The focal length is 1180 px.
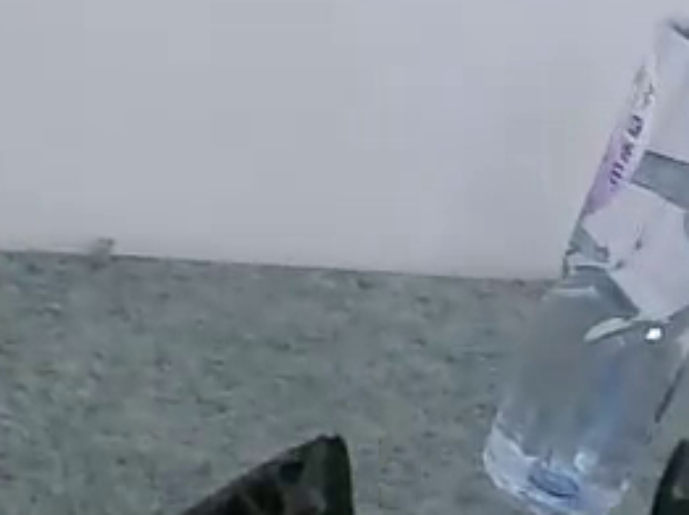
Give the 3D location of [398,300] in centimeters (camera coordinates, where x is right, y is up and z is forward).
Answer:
(2.7, -2.2, 59.2)

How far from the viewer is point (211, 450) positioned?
1.496 feet

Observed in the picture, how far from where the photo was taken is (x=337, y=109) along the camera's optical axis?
0.58m

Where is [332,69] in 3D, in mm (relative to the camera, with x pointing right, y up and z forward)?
(-6, 90, 569)

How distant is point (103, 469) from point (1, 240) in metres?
0.16

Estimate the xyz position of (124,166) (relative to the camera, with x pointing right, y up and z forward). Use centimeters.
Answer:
(-10.0, 4.2, 55.6)

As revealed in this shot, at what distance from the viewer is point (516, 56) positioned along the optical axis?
605mm

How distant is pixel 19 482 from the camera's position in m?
0.41

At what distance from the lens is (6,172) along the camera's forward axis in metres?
0.54

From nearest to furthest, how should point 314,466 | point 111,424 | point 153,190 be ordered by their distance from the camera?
point 314,466, point 111,424, point 153,190

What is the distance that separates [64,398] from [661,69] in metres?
0.25

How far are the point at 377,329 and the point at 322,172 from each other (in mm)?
89

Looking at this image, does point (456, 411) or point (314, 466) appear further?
point (456, 411)

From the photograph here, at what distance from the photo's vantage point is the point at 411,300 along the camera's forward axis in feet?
1.96

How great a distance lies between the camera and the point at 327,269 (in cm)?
60.1

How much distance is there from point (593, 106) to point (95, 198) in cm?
26.9

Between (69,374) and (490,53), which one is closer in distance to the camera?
(69,374)

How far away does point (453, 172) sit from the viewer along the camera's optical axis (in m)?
0.63

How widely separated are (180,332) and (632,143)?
0.686ft

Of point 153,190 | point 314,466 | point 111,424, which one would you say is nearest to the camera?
point 314,466

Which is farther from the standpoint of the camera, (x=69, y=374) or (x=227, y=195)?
(x=227, y=195)

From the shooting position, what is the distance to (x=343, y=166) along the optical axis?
60.1 cm

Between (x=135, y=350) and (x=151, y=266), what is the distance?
0.219ft
